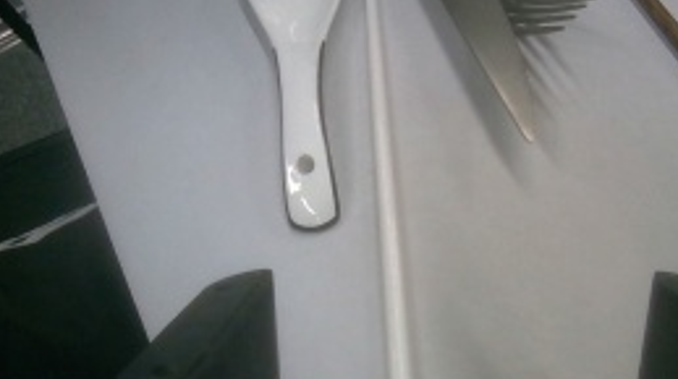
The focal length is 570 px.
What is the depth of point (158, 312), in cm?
18.7
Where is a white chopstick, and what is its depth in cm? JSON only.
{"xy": [399, 348], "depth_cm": 17.4}
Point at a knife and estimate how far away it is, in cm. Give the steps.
Location: (482, 32)
Endpoints: (472, 48), (508, 27)
Span in pixels = sqrt((508 - 472)^2 + (48 - 27)^2) = 42 px
Physical span ≈ 1.4 cm
Depth = focal length * physical span / span in pixels = 570 * 1.4 / 42 = 19.0 cm
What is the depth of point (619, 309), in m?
0.17
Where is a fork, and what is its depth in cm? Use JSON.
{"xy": [537, 11], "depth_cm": 20.9}
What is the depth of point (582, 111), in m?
0.20
